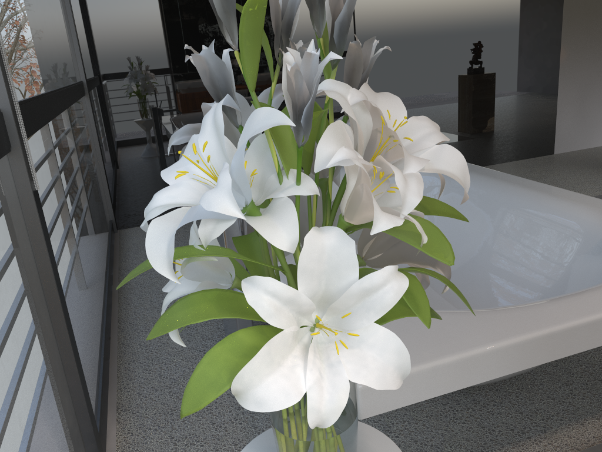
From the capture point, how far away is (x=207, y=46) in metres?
3.73

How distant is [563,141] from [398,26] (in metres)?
2.07

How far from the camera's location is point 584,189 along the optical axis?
3818mm

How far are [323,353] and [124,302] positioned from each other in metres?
2.29

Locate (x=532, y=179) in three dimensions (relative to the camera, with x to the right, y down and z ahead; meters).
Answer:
(1.87, -0.34, 4.21)

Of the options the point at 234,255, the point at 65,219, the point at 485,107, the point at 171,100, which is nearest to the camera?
the point at 234,255

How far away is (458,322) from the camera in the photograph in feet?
4.03

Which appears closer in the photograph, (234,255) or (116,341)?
(234,255)

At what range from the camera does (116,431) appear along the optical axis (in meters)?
1.73

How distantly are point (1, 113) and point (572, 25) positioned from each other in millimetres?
4926

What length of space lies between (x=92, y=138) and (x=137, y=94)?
4.12ft

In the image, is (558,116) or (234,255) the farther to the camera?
(558,116)

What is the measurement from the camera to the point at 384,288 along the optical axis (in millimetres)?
569

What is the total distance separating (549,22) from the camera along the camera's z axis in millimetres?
4571

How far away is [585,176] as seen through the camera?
4140 millimetres

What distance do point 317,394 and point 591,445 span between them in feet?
4.36

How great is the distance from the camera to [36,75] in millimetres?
4491

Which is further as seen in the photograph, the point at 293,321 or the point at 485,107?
the point at 485,107

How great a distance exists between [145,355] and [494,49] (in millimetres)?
3836

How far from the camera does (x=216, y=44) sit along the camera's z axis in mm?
3749

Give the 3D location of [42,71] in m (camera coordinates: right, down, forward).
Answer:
(-1.60, -0.92, 3.21)

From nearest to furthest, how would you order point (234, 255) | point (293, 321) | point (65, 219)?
point (293, 321) → point (234, 255) → point (65, 219)

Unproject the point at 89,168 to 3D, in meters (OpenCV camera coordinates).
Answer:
(-1.65, -0.41, 4.08)
